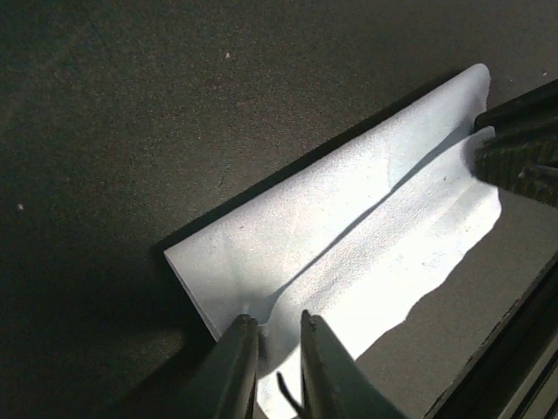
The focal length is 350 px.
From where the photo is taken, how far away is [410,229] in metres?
0.127

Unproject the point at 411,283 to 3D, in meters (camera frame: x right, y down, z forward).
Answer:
(0.050, 0.028, 0.131)

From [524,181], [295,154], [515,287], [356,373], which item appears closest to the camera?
[356,373]

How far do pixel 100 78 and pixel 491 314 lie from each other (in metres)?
0.184

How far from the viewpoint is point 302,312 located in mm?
105

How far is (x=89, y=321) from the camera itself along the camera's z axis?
8.0cm

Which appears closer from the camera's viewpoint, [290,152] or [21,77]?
[21,77]

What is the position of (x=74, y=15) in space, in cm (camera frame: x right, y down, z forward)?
(-4.4, -4.2, 7.4)

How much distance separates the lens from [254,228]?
0.097m

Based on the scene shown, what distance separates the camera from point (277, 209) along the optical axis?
0.100m

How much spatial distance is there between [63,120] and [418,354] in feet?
0.477

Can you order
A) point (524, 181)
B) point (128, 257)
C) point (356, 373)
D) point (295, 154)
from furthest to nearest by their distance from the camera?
point (524, 181)
point (295, 154)
point (128, 257)
point (356, 373)

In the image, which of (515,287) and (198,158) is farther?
(515,287)

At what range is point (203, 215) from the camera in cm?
9.2

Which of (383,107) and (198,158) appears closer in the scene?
(198,158)

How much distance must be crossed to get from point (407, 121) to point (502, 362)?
0.478 feet

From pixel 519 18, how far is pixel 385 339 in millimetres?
151

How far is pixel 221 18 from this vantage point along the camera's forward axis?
89mm

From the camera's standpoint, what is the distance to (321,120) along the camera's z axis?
0.351 ft

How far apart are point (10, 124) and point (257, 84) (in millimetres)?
58

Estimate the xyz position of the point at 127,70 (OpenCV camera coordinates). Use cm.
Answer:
(-3.5, -3.2, 8.0)

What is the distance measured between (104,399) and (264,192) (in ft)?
0.217

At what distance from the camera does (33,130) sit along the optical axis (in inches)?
2.83
